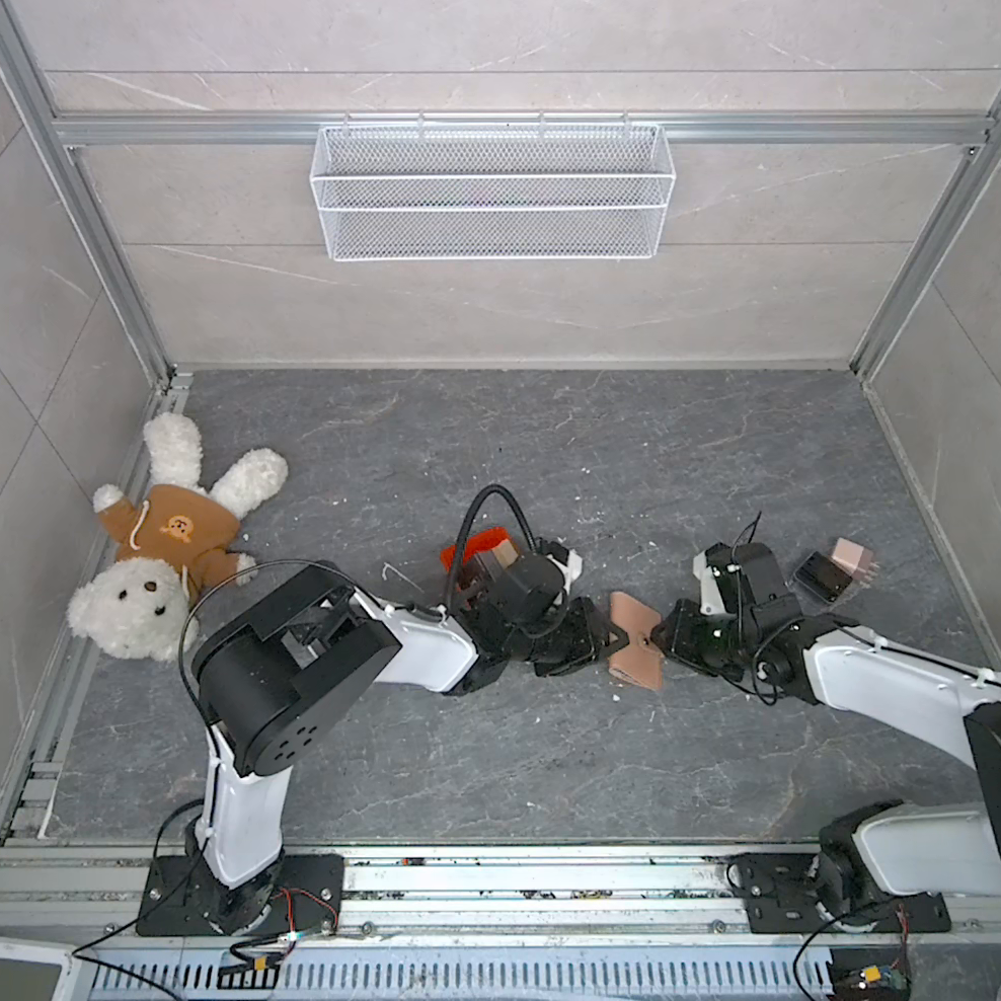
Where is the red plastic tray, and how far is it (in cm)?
(481, 543), 97.9 cm
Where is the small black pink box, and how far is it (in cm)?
(826, 576), 96.0 cm
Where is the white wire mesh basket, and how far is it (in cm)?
(620, 215), 100.5 cm
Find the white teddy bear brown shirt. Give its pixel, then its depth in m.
(187, 548), 0.931 m
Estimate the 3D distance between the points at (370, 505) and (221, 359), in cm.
41.8
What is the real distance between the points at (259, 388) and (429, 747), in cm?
64.4
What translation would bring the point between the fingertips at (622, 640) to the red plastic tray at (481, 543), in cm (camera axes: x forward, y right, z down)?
9.0, -16.9, -10.3
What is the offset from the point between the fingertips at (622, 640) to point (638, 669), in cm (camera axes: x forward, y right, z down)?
0.4, 2.0, 3.5
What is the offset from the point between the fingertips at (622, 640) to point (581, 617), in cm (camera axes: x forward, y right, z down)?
-7.3, -6.0, -4.7
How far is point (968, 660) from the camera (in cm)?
91.9
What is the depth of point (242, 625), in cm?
52.6
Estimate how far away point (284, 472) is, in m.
1.029
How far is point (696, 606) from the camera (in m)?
0.835
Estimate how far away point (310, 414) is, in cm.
117.1
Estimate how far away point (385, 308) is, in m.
1.179
